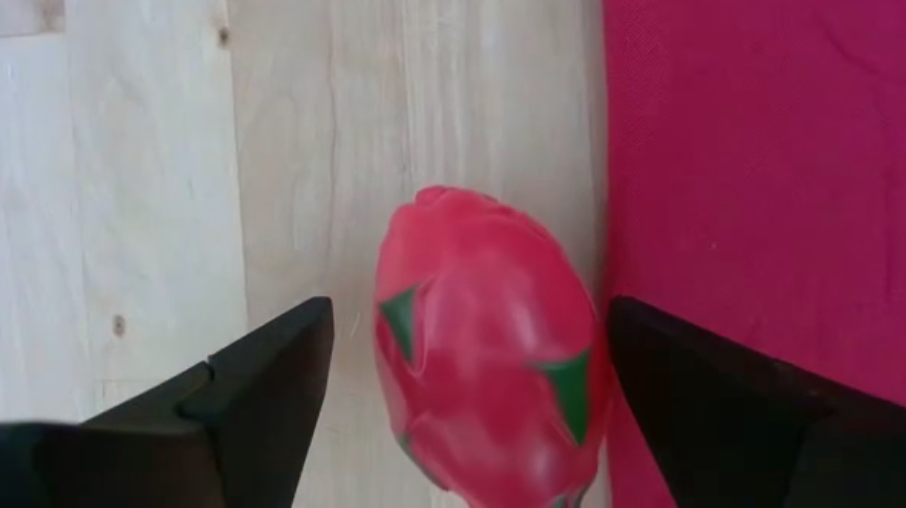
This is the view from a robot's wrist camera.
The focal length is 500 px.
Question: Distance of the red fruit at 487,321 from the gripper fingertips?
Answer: I estimate 2.2 cm.

